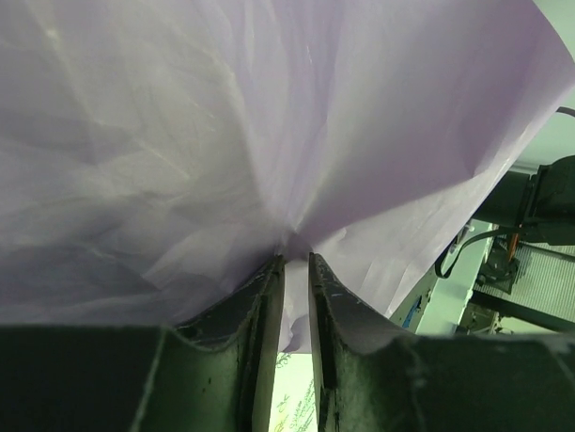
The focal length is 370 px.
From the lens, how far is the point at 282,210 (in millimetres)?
141

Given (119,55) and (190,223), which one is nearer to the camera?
(119,55)

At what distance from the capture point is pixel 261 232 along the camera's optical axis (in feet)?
0.449

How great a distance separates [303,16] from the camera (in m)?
0.121

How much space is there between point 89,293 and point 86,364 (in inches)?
2.78

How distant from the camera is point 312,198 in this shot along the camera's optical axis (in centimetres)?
14.9

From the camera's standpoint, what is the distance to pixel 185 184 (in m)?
0.106

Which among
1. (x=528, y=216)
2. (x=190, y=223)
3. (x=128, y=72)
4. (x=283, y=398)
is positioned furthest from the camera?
(x=528, y=216)

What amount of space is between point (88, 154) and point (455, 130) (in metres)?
0.137

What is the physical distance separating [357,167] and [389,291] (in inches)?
2.80

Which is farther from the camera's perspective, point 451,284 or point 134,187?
point 451,284

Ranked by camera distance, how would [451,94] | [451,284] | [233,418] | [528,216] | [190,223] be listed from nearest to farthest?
[233,418] → [190,223] → [451,94] → [528,216] → [451,284]

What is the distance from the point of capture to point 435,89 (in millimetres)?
151

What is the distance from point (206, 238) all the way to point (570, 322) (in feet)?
15.003

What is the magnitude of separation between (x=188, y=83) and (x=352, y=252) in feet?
0.329

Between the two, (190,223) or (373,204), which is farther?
(373,204)

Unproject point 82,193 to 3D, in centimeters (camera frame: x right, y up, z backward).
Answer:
(-4.7, 0.5, -8.5)

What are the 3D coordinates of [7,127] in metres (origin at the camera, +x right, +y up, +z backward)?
(-0.053, 0.017, -0.070)

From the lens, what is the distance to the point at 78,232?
88mm

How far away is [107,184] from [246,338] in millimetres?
50

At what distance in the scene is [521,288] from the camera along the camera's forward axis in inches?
150.25

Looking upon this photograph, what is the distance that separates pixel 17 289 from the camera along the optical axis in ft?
0.264

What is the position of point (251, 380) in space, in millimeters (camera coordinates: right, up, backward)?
(-7, -31, -69)
